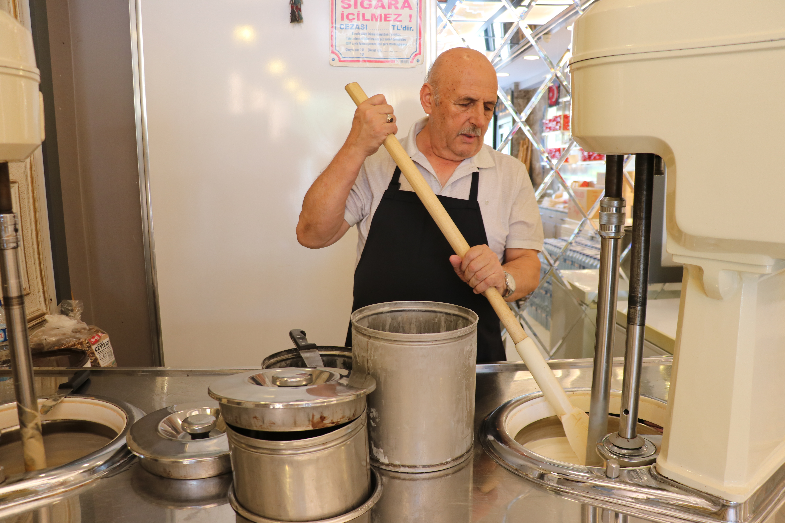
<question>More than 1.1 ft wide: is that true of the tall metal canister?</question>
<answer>Nope</answer>
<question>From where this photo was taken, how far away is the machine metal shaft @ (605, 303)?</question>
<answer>4.0 ft</answer>
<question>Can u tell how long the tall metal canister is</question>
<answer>0.8 ft</answer>
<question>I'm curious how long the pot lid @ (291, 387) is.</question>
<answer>0.7 ft</answer>
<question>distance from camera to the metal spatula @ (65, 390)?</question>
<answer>4.8 ft</answer>
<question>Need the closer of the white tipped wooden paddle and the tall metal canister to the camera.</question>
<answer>The tall metal canister</answer>
